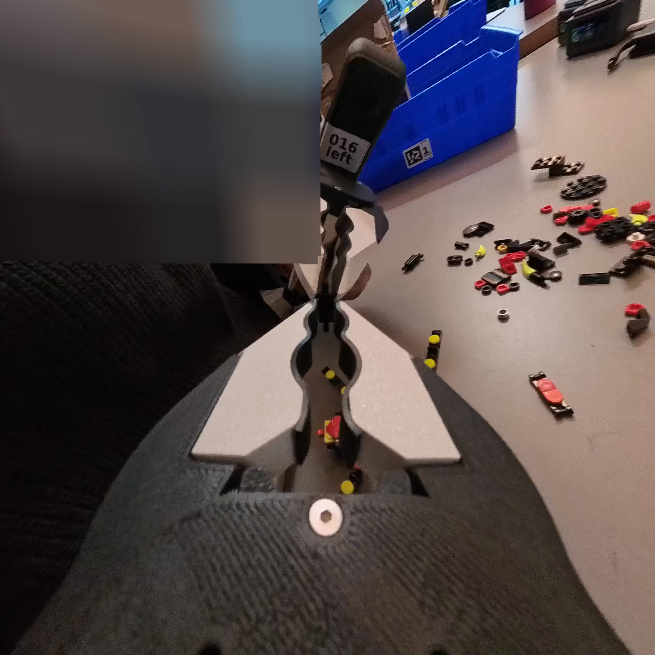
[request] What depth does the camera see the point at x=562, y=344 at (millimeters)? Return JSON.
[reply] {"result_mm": 180}
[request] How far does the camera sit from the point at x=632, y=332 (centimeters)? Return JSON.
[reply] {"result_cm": 15.9}
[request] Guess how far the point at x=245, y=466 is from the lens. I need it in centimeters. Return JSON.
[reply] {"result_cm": 6.3}
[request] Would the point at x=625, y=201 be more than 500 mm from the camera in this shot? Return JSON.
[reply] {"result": false}
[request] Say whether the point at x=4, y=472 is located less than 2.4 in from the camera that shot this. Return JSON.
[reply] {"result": false}
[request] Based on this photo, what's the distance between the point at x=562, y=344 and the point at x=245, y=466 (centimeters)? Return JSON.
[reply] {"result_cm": 20.9}
